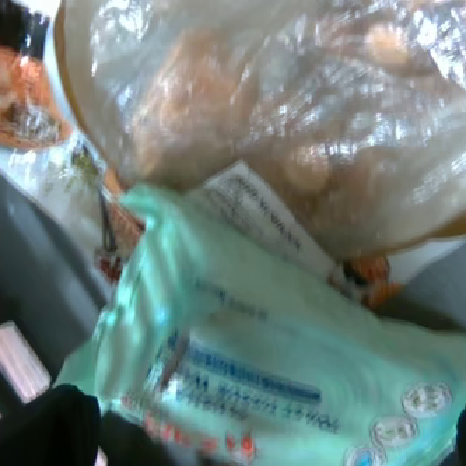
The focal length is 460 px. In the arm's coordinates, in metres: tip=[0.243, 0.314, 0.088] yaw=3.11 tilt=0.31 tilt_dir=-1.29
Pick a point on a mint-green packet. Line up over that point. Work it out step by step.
Mint-green packet: pixel (272, 370)
Going straight down, the gripper lands at: (275, 383)
Offset right in the image ≈ -0.001 m
Offset up in the image ≈ 0.003 m
Image right, in the arm's axes = (cos(yaw), sin(yaw)) = (cos(3.11), sin(3.11)) = (-1.000, 0.032)
Image up, in the arm's axes = (-sin(yaw), cos(yaw)) = (-0.032, -1.000)
Move = offset right × image right + offset up × image up = -0.001 × (-1.000, 0.032) + 0.003 × (-0.032, -1.000) = (0.001, -0.003) m
Target = tip + move = (0.243, 0.314) + (0.001, -0.003) = (0.244, 0.311) m
Distance to move = √(0.001² + (-0.003)²) = 0.003 m
Lined up already (within 0.02 m)? 0.003 < 0.02, so yes
